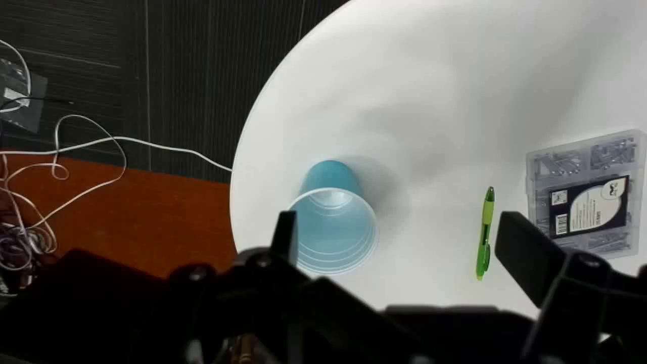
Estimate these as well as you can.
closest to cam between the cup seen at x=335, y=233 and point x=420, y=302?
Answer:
cup seen at x=335, y=233
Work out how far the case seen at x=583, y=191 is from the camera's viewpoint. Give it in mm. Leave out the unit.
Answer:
447
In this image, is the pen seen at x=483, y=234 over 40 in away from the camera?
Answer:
No.
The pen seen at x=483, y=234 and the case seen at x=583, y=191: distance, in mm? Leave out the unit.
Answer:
124
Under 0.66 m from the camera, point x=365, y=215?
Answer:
Yes.
